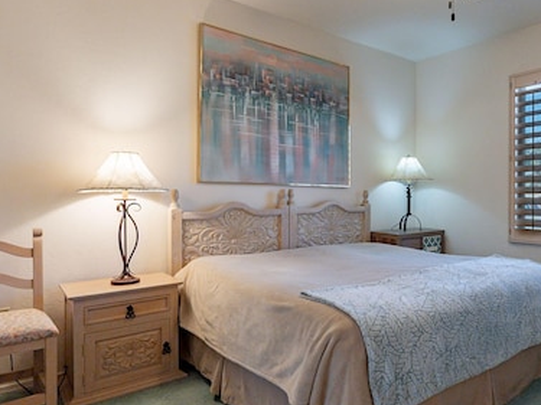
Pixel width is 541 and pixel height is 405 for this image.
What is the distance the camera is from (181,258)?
3.11 metres

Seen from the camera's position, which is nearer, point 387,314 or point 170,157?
point 387,314

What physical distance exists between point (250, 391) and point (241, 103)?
222cm

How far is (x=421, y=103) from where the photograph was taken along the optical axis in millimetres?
4504

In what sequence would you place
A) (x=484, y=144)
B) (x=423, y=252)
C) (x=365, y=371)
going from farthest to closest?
1. (x=484, y=144)
2. (x=423, y=252)
3. (x=365, y=371)

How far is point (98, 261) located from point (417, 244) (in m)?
2.80

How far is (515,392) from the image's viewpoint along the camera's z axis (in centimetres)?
215

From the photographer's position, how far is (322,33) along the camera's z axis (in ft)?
12.8

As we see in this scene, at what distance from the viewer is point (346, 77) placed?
158 inches

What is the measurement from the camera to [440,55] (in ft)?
14.0

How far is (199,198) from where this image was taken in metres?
3.33

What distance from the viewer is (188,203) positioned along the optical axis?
129 inches

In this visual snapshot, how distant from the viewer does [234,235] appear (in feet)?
11.0

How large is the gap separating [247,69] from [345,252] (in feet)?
5.71

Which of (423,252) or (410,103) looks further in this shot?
(410,103)

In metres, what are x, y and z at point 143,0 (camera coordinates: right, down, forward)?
(-0.88, -1.46, 3.11)

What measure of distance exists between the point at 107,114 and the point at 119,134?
0.15m

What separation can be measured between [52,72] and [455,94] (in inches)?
142

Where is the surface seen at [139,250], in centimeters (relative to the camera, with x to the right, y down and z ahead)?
(-90, 34, 312)

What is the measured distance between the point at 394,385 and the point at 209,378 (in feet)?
4.69

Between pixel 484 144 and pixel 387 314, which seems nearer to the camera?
pixel 387 314

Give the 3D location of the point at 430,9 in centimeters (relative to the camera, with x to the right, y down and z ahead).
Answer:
(136, -165, 322)

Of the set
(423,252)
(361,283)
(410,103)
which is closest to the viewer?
(361,283)
